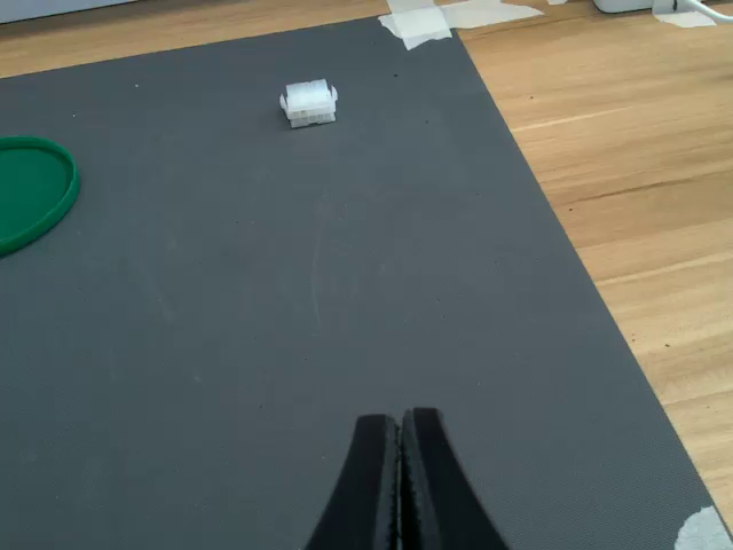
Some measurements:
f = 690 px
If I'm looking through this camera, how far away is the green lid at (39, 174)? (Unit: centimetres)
The z-distance from the camera to the green lid at (39, 174) is 36.5 cm.
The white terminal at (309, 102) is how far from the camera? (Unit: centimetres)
The white terminal at (309, 102) is at a depth of 37.6 cm.
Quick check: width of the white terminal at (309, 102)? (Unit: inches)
Side to side, the width of the white terminal at (309, 102) is about 1.2 in.
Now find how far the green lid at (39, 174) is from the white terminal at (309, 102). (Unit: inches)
Straight-line distance, the white terminal at (309, 102) to the green lid at (39, 174): 5.7 in.
